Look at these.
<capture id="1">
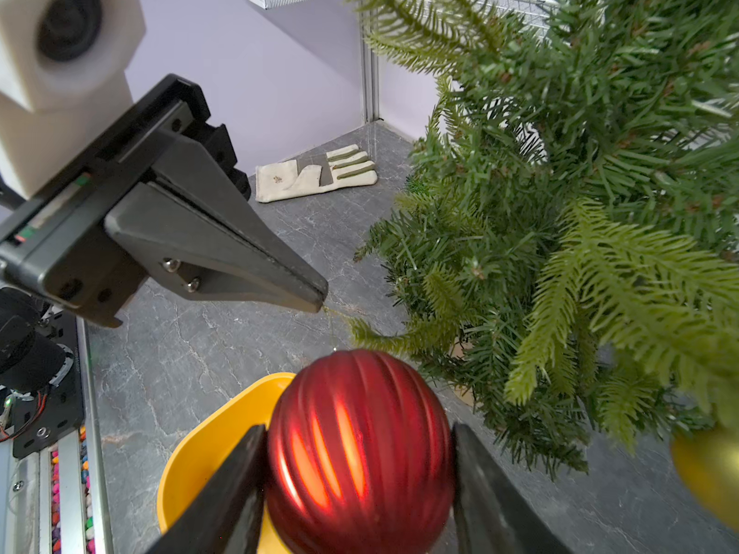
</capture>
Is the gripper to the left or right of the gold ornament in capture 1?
Left.
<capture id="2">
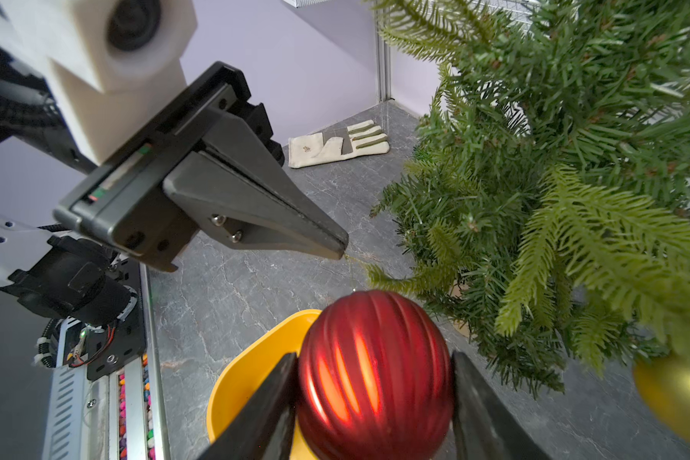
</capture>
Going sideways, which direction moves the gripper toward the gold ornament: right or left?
Right.
